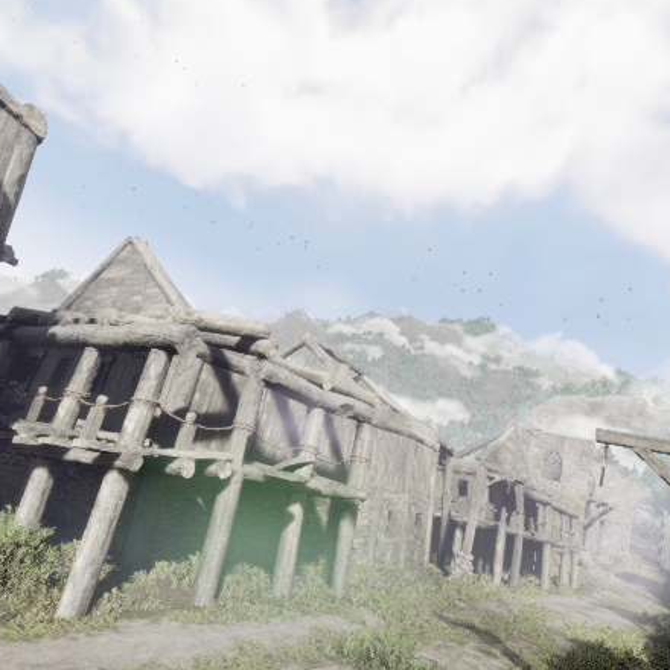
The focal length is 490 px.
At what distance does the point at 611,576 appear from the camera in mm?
42709

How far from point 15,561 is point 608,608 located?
93.1 feet

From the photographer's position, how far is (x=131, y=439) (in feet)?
26.0

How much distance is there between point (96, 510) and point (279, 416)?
6804 millimetres

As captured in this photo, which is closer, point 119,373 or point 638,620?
point 119,373

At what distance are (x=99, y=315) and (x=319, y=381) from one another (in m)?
5.31

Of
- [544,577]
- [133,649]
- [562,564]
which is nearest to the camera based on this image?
[133,649]

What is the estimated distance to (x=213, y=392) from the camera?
12099mm

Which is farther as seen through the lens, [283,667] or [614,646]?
[614,646]

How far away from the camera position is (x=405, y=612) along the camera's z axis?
1134cm

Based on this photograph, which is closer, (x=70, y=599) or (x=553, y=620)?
(x=70, y=599)

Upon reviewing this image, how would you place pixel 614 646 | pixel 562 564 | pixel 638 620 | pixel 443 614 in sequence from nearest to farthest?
1. pixel 443 614
2. pixel 614 646
3. pixel 638 620
4. pixel 562 564

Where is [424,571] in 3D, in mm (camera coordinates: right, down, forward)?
(3595, 9744, 19691)

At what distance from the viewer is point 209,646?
6810mm

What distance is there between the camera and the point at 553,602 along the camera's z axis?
2108 centimetres

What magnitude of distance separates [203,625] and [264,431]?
6249 millimetres

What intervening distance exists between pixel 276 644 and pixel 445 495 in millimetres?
17503

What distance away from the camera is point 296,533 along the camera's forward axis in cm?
1092

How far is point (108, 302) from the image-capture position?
15.2 meters

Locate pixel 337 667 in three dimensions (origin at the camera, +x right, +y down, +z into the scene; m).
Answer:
(0.02, 5.23, 7.41)

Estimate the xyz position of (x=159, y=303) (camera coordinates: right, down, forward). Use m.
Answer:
(-4.93, -0.83, 13.42)

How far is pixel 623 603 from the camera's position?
3004 centimetres

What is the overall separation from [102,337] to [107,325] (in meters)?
0.71
